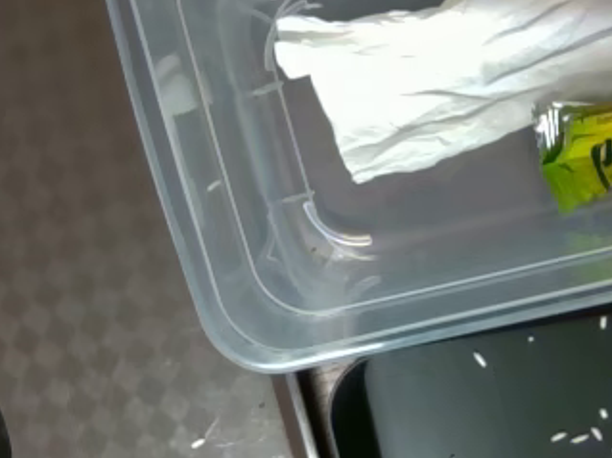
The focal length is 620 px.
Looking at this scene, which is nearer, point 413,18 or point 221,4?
point 413,18

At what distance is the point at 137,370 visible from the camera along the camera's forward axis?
0.280 meters

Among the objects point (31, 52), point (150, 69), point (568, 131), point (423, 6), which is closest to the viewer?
point (150, 69)

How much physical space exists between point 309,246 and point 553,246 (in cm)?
9.4

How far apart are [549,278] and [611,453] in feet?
0.440

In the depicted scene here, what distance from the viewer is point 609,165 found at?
0.700 ft

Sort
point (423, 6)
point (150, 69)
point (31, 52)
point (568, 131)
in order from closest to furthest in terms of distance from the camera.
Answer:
1. point (150, 69)
2. point (568, 131)
3. point (423, 6)
4. point (31, 52)

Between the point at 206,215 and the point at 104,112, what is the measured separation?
0.123m

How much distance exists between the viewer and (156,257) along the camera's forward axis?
273mm

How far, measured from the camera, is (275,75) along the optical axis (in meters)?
0.254

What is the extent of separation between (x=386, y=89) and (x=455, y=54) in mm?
27

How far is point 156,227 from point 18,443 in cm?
12.7

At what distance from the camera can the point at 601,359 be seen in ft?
0.809

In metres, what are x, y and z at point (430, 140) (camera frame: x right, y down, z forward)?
(0.048, -0.034, 0.237)

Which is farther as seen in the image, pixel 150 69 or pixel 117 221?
pixel 117 221

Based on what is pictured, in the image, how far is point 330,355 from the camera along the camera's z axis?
0.159 m

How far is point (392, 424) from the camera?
10.41 inches

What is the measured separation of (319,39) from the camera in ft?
0.750

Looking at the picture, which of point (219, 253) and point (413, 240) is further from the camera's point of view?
point (413, 240)

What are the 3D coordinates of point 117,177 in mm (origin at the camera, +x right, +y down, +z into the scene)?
(-82, -23, 272)

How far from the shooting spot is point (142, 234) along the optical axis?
273 mm

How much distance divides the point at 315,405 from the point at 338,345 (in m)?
0.116

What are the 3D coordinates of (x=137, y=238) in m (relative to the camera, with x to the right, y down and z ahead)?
(-0.074, 0.004, 0.273)
